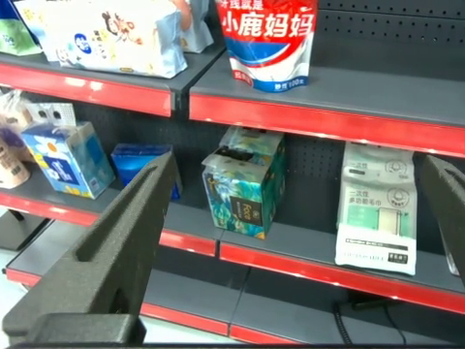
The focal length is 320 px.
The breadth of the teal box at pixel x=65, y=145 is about 6.4 inches.
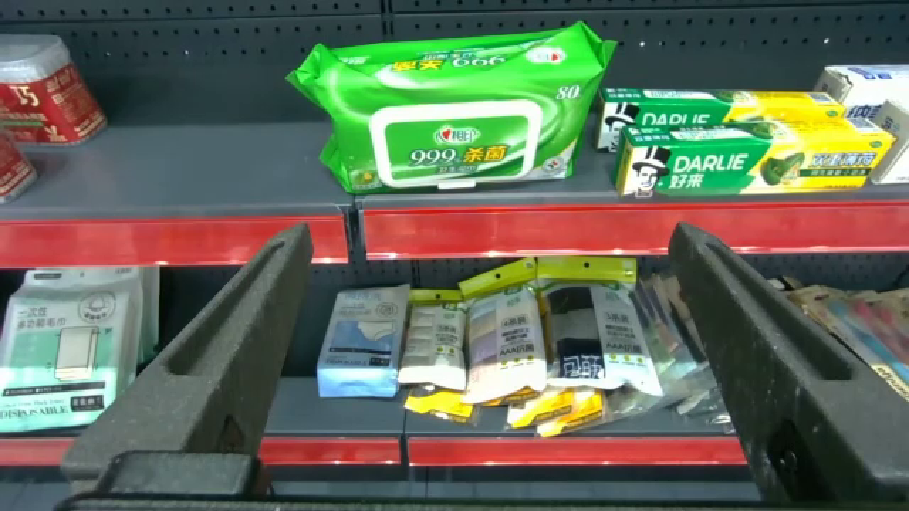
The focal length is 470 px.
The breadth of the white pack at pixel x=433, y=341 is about 3.5 inches.
